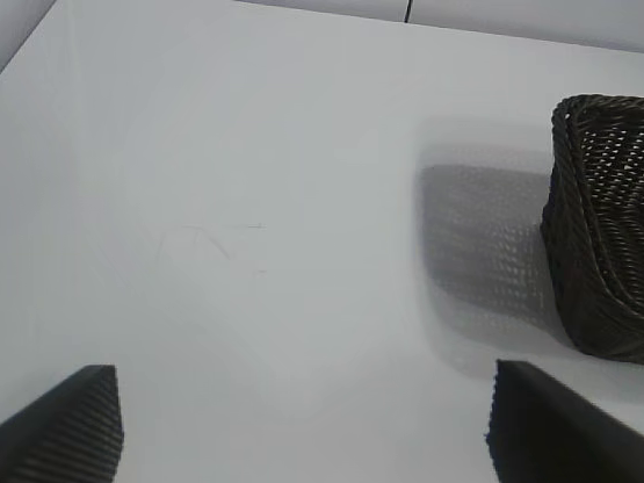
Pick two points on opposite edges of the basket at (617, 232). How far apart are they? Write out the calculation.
Physical size ≈ 19.5 cm
Edges: (608, 95), (608, 359)
Size in the image = 359 − 95 = 264 px
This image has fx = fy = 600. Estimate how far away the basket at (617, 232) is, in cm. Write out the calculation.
Depth = focal length × physical size / size in the image = 600 × 19.5 / 264 = 44.3 cm
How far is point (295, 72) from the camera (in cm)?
57.2
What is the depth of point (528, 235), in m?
0.475
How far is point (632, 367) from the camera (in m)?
0.409
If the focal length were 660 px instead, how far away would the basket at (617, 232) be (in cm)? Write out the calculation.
Depth = focal length × physical size / size in the image = 660 × 19.5 / 264 = 48.8 cm
